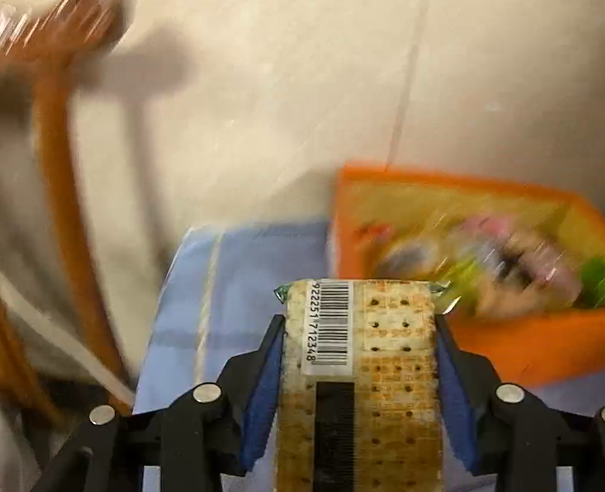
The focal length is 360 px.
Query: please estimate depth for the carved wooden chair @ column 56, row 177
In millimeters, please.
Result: 243 mm.
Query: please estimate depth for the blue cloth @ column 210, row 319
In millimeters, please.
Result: 351 mm.
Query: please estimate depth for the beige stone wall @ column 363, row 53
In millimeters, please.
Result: 328 mm.
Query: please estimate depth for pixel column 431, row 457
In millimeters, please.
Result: 85 mm.
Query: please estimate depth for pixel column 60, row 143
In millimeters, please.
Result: 235 mm.
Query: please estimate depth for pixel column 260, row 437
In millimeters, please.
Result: 82 mm.
